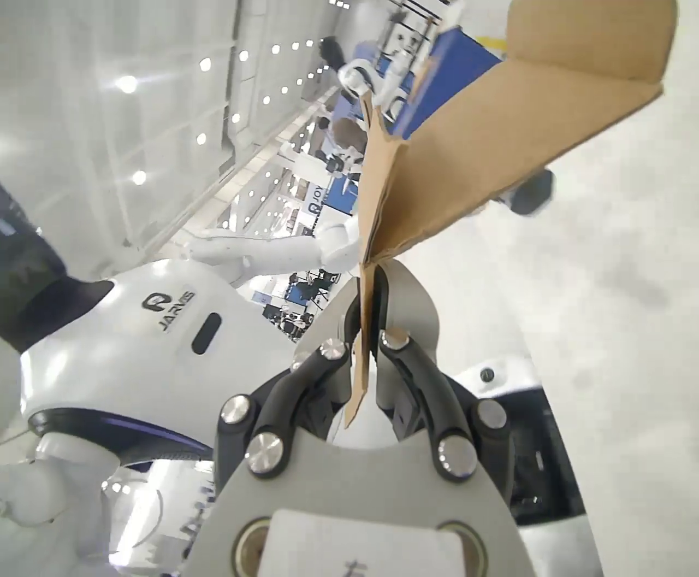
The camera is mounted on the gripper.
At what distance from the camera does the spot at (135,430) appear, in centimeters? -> Its depth is about 29.0 cm.
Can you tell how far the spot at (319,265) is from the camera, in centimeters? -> It's 67.7 cm away.
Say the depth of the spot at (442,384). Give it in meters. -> It's 0.073 m away.
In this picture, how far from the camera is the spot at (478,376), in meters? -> The camera is 0.825 m from the spot at (478,376).
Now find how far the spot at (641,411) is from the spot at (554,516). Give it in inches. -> ~20.1 in
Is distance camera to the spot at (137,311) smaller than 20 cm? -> no
